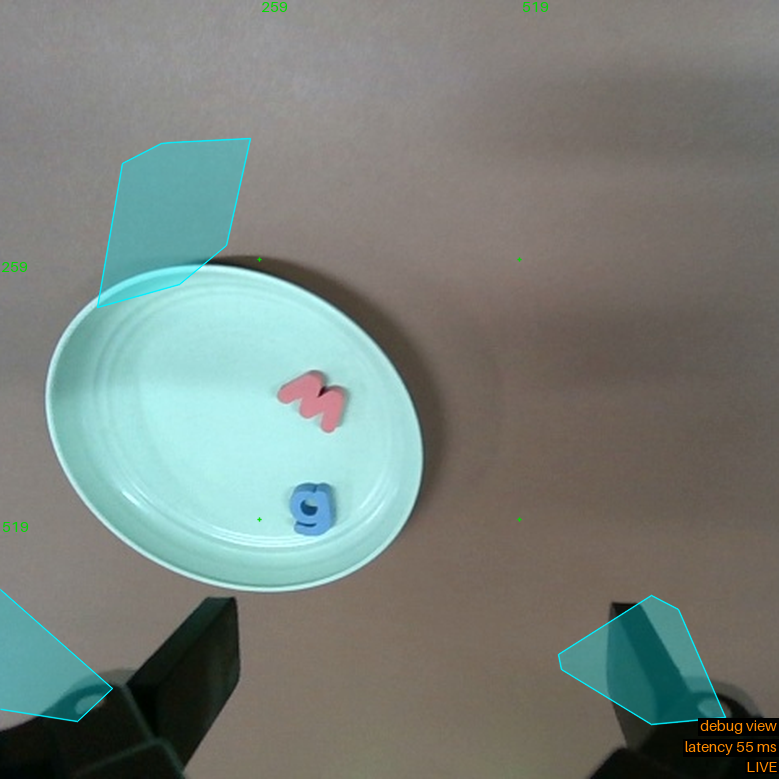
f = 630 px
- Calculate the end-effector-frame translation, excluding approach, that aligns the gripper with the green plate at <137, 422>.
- Left: 0.173m / up: 0.031m.
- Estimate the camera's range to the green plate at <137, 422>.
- About 0.350m.
